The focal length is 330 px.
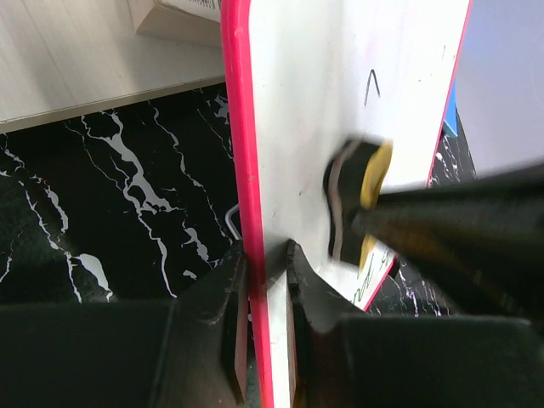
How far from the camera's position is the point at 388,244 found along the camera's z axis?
0.155 m

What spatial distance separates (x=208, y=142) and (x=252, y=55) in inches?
6.97

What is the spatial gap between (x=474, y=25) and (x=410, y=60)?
651 mm

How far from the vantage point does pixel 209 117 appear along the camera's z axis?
0.885 ft

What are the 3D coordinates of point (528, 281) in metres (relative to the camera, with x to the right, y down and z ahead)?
(0.092, 0.027, 0.119)

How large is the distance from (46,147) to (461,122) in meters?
0.840

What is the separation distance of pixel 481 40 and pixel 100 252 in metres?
0.827

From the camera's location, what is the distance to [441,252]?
0.136 meters

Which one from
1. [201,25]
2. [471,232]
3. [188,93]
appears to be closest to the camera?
[471,232]

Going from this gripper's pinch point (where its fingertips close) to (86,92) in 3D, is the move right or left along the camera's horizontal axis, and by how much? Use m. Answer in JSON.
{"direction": "left", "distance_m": 0.080}

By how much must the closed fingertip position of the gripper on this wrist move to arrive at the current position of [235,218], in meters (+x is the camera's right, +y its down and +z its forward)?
(-0.030, -0.010, 0.126)

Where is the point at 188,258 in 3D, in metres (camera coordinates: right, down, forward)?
(-0.062, 0.038, 0.241)

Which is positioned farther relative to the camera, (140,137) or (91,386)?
(140,137)

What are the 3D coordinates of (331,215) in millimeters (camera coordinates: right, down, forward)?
(31, 4, 177)

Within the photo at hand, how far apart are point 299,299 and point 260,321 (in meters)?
0.060

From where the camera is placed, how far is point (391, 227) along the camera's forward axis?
14.9 centimetres

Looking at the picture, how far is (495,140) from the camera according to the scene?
75.3 centimetres

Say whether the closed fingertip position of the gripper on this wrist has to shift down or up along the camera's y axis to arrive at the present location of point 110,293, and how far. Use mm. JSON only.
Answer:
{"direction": "down", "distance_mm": 34}

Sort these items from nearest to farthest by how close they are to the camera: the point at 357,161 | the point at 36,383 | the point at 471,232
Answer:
the point at 36,383 → the point at 471,232 → the point at 357,161

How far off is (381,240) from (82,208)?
6.76 inches

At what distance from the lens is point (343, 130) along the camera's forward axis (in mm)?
161

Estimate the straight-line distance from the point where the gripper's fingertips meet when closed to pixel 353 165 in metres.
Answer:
0.054

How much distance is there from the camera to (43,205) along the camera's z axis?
18.5 centimetres

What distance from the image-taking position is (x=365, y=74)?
0.529 feet

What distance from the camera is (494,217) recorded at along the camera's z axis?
121mm

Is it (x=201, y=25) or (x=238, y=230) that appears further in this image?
(x=238, y=230)
